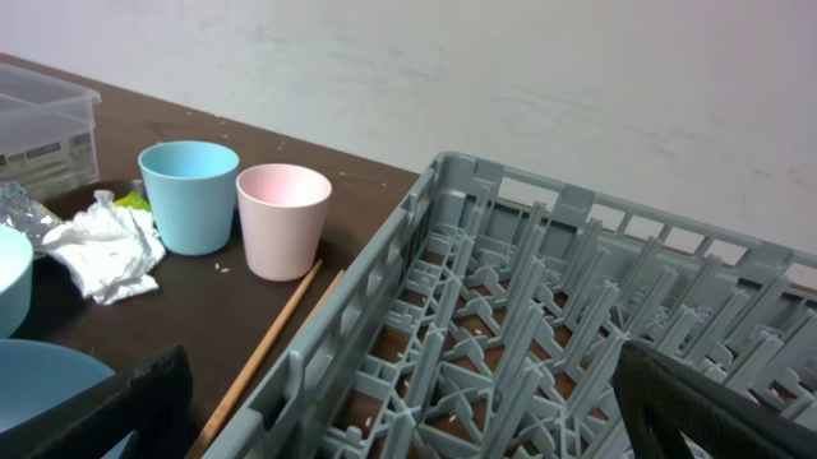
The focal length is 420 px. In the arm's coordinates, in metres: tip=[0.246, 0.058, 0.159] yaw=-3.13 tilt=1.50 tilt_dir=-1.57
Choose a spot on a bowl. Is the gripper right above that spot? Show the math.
Bowl: pixel (21, 267)
Where the gripper would land: below the picture
Gap right in the picture: about -0.229 m
Gap up in the picture: about 0.146 m
Picture right, in the arm's axes = (cos(yaw), sin(yaw)) = (cos(-3.13), sin(-3.13)) = (-1.000, -0.012)
Picture up, in the arm's axes = (-sin(yaw), cos(yaw)) = (0.012, -1.000)
Move = gap right * picture right + gap up * picture up = -0.229 * (-1.000, -0.012) + 0.146 * (0.012, -1.000) = (0.231, -0.143) m
Target = tip + move = (0.246, 0.058) + (0.231, -0.143) = (0.477, -0.085) m
Length of the move = sqrt(0.231^2 + (-0.143)^2) = 0.272 m
Lined up (within 0.02 m)? 0.272 >= 0.02, so no
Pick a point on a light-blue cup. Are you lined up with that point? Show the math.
Light-blue cup: pixel (188, 167)
Where the gripper would land: below the picture
Gap right in the picture: about -0.187 m
Gap up in the picture: about 0.283 m
Picture right, in the arm's axes = (cos(yaw), sin(yaw)) = (cos(-3.13), sin(-3.13)) = (-1.000, -0.012)
Picture up, in the arm's axes = (-sin(yaw), cos(yaw)) = (0.012, -1.000)
Move = gap right * picture right + gap up * picture up = -0.187 * (-1.000, -0.012) + 0.283 * (0.012, -1.000) = (0.190, -0.281) m
Target = tip + move = (0.246, 0.058) + (0.190, -0.281) = (0.436, -0.223) m
Length of the move = sqrt(0.190^2 + (-0.281)^2) = 0.339 m
Lined up (within 0.02 m)? 0.339 >= 0.02, so no
